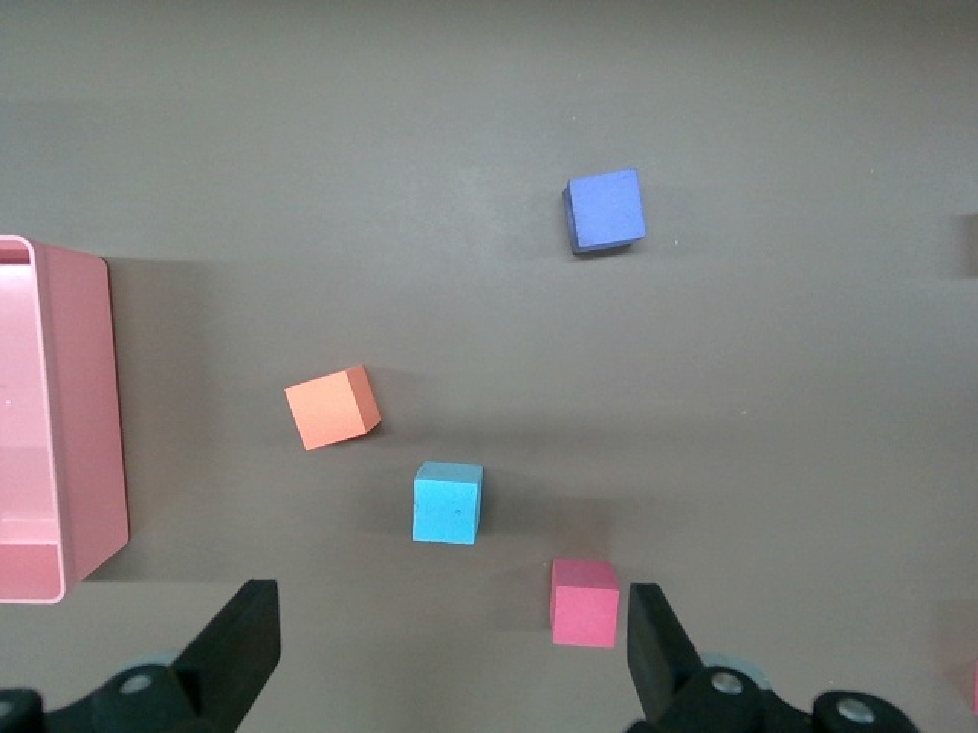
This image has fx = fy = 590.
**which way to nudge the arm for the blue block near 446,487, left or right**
left

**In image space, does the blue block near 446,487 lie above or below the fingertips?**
above

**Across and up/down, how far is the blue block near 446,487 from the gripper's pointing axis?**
33 mm left and 75 mm down

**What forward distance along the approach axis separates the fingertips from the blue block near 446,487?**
roughly 369 mm

